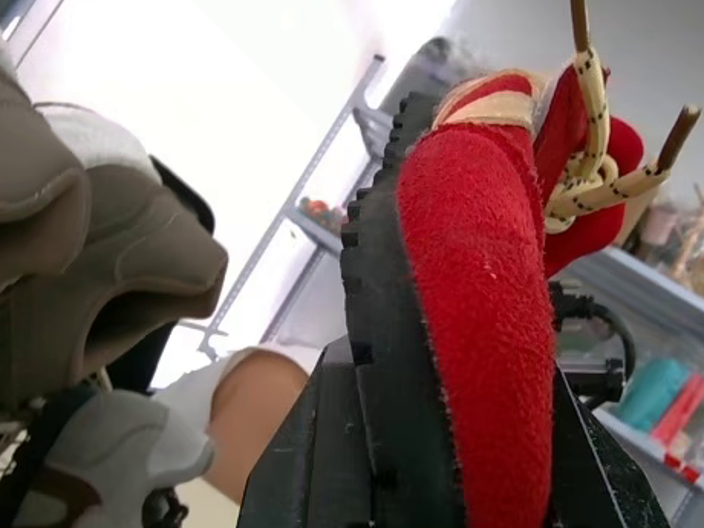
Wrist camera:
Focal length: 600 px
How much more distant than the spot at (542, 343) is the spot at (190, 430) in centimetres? 19.0 centimeters
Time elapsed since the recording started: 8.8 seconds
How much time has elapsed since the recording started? 8.8 seconds
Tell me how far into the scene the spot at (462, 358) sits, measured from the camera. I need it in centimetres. 6.0 centimeters
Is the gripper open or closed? The gripper is partly open, with its black jaws apart on either side of an item.
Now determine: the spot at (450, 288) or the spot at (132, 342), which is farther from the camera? The spot at (132, 342)
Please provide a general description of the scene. A red, fuzzy shoe with a black ridged sole and cream laces fills the foreground, near the black jaws of a gripper. Beige and grey items are at the left, and shelves holding assorted colourful objects are in the background. The view is tilted, and the upper left is very bright.
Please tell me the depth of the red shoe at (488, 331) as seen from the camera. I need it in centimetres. 6.1 centimeters
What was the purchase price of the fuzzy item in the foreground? The photo cannot show its price.
